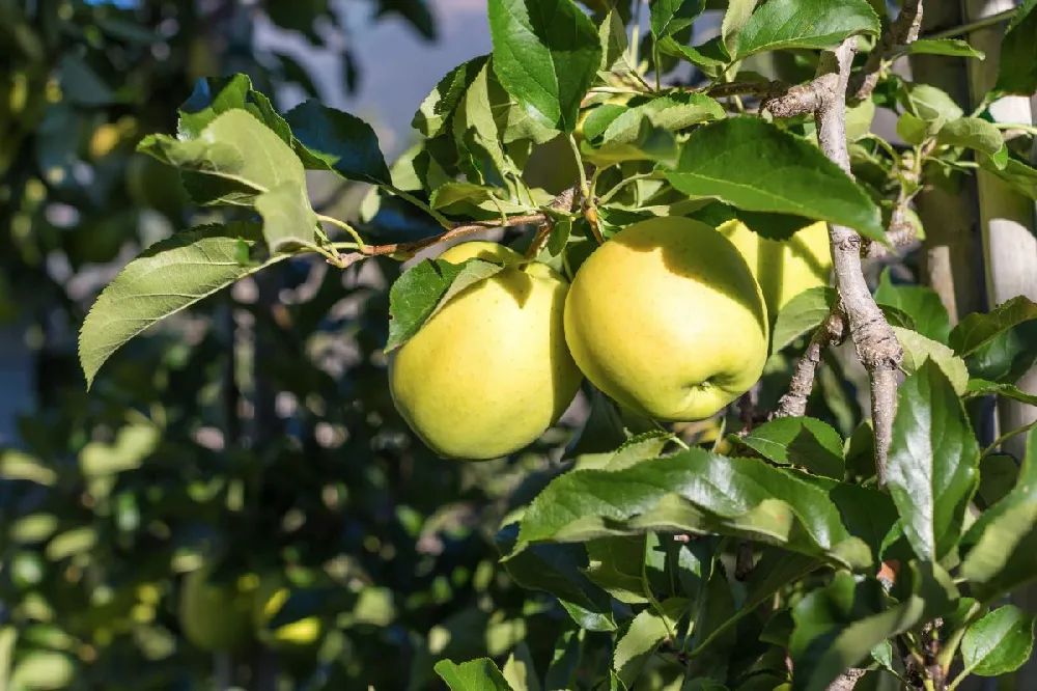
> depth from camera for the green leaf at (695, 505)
16.8 in
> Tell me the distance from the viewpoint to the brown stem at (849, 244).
18.7 in
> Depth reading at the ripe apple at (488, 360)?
20.8 in
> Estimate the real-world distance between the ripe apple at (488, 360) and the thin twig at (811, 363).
4.7 in
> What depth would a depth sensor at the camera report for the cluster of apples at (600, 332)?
19.6 in
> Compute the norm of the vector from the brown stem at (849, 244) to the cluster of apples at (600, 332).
3.6 in
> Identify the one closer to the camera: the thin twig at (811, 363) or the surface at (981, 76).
The thin twig at (811, 363)
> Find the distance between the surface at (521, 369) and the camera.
20.9 in
